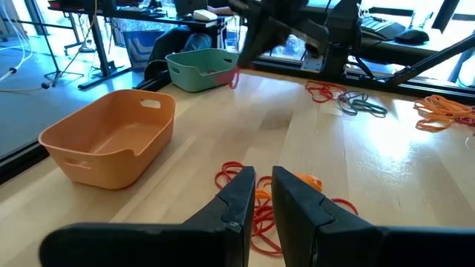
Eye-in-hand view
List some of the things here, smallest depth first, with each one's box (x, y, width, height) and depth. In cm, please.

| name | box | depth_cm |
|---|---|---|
| orange cord | [214, 161, 144, 96] | 24.3 |
| red cord | [214, 161, 29, 28] | 30.2 |
| orange plastic basket | [39, 90, 136, 99] | 33.7 |
| green plastic basket | [166, 49, 72, 44] | 48.2 |
| orange cord | [413, 95, 62, 37] | 48.8 |
| dark green cord | [337, 90, 51, 27] | 51.3 |
| red cord | [229, 66, 11, 23] | 56.0 |
| red cord | [305, 81, 41, 22] | 56.7 |
| black computer mouse | [395, 29, 35, 15] | 79.1 |
| black desk | [359, 29, 93, 36] | 79.8 |
| white computer mouse | [193, 10, 24, 12] | 182.5 |
| black desk | [48, 7, 184, 83] | 265.2 |
| blue plastic crate | [123, 30, 41, 42] | 276.3 |

